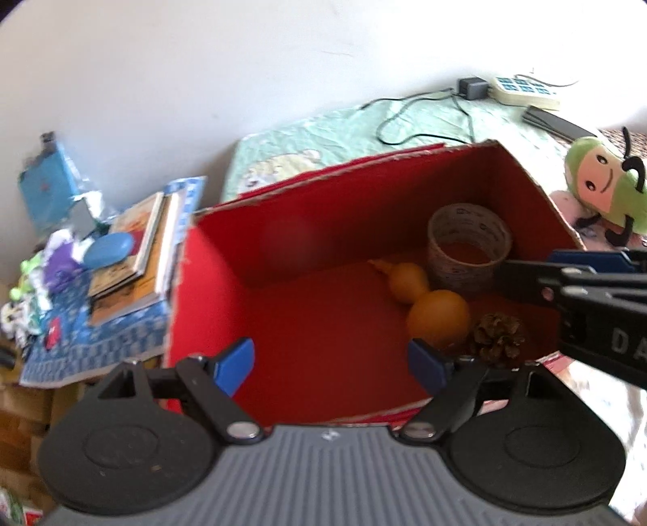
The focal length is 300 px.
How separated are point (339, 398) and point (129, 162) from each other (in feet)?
2.31

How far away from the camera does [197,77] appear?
472 mm

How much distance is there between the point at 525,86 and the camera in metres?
0.46

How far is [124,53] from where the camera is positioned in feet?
1.23

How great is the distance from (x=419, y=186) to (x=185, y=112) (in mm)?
542

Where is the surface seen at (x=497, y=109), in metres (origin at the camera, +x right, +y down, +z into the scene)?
(0.335, -0.324, 0.484)

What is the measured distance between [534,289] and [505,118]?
52.8 cm

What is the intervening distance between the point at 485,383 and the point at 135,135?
2.477 feet

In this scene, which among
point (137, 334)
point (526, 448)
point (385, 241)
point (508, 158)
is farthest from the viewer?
point (137, 334)

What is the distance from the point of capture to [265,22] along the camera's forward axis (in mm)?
411

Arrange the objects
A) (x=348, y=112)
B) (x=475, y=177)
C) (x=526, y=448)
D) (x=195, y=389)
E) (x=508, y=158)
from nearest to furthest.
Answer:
(x=526, y=448) → (x=195, y=389) → (x=508, y=158) → (x=475, y=177) → (x=348, y=112)

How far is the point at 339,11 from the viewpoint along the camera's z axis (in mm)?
411

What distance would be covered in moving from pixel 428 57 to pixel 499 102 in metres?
0.18

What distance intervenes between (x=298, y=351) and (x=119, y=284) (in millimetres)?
350

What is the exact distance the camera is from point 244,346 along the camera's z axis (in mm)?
129

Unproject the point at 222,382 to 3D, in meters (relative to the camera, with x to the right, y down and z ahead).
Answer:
(-0.041, 0.043, 0.101)

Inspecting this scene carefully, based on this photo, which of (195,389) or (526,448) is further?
(195,389)

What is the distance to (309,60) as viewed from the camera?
491mm

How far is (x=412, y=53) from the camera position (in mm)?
490

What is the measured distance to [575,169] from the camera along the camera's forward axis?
22.6 centimetres

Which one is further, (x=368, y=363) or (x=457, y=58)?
(x=457, y=58)

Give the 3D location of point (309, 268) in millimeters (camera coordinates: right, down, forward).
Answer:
(-27, 0, 338)
